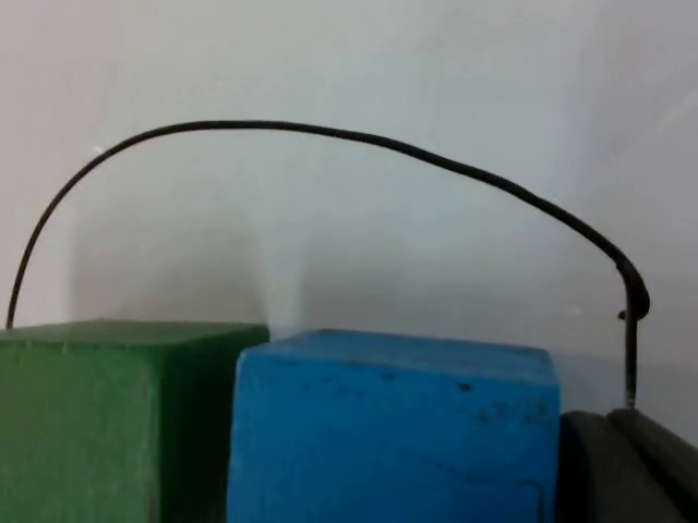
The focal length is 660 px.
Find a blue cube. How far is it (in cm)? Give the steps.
Position in the image: (362, 427)
Opposite edges: (233, 427), (557, 427)
Span in the image = 557 - 233 = 324 px
Actual span ≈ 4.9 cm
Depth = focal length × actual span / span in the image = 660 × 4.9 / 324 = 10.0 cm
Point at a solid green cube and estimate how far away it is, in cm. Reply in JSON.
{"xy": [117, 408], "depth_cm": 11.2}
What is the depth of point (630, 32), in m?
0.14
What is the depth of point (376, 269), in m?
0.15
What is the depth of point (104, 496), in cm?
11.2
